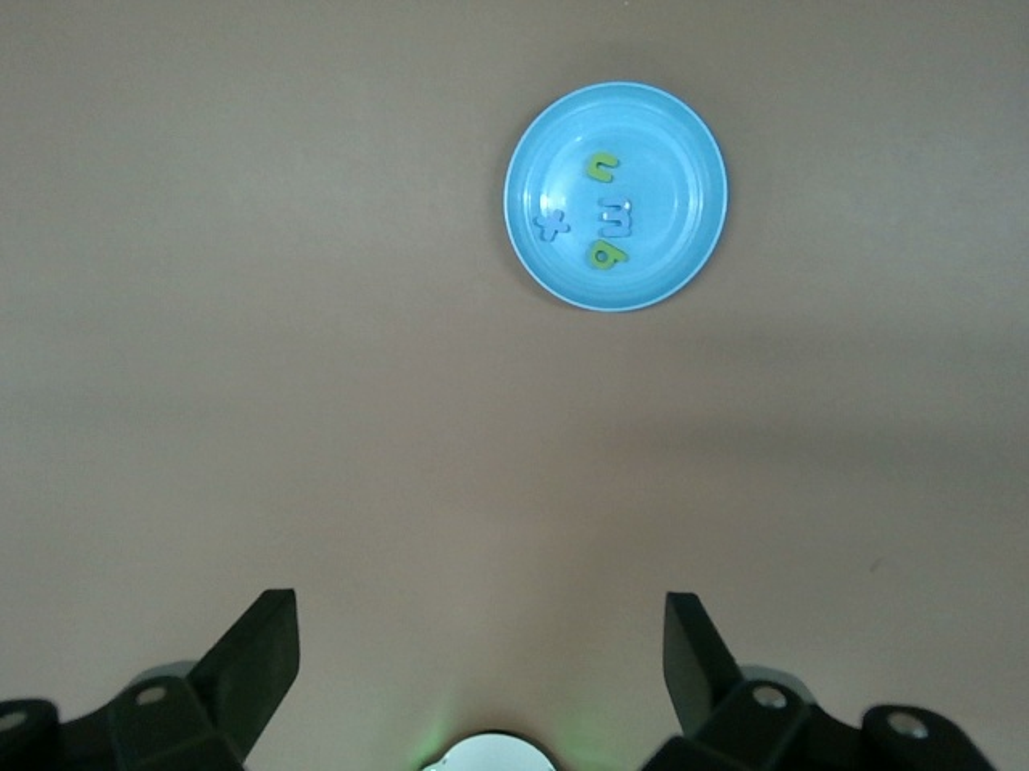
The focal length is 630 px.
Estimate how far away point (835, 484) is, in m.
0.629
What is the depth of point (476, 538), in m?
0.671
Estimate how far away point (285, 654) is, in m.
0.144
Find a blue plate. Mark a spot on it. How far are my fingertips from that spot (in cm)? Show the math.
Where the fingertips would meet: pixel (480, 627), depth ≈ 16.4 cm
Blue plate: pixel (616, 188), depth ≈ 57.7 cm
Ahead = object depth − fingertip depth = 57.7 − 16.4 = 41.3 cm
Right of the fingertips ≈ 10.0 cm
Down from the fingertips ≈ -25.1 cm
Total distance = √(ahead² + right² + down²) = √(41.3² + 10.0² + (-25.1)²) = 49.4 cm
